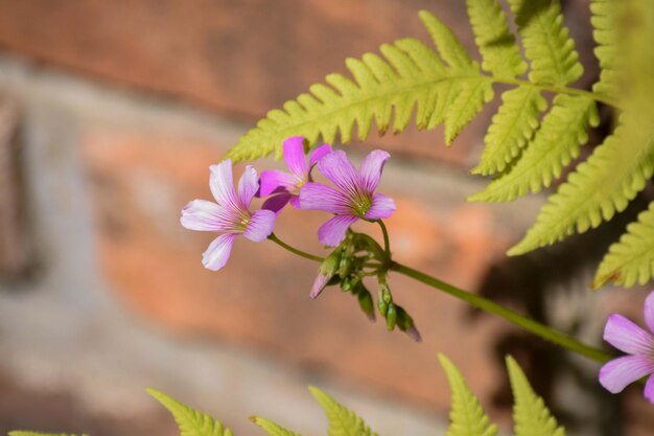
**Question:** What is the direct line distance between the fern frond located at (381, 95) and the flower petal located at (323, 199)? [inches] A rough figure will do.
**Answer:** 1 inch

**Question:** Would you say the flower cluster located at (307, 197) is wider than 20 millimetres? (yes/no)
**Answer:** yes

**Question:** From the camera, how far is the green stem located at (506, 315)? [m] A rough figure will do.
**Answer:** 0.25 metres

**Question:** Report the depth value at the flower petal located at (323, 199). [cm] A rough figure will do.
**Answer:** 24 centimetres

